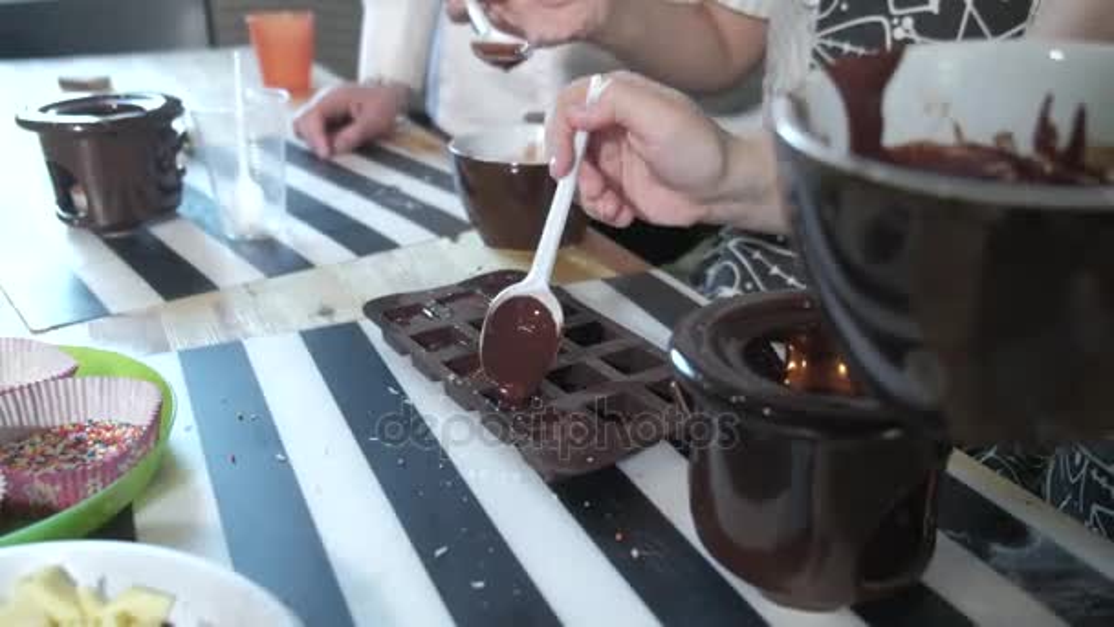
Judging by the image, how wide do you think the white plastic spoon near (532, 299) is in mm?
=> 29mm
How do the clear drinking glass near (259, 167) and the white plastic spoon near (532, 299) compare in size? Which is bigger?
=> The white plastic spoon
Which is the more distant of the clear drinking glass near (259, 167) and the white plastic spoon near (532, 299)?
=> The clear drinking glass
